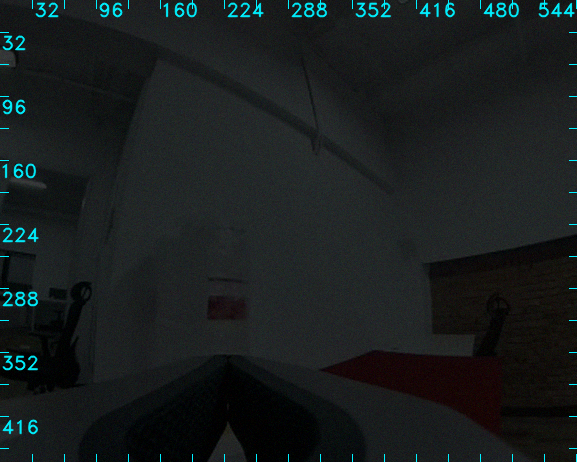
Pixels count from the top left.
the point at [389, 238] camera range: 2.05 metres
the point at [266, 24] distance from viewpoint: 1.41 metres
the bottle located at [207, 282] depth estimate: 0.50 metres
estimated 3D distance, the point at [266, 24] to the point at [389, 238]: 1.95 metres
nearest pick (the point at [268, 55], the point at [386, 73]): the point at [268, 55]
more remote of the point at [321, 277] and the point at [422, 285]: the point at [422, 285]
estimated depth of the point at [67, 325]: 1.19 metres
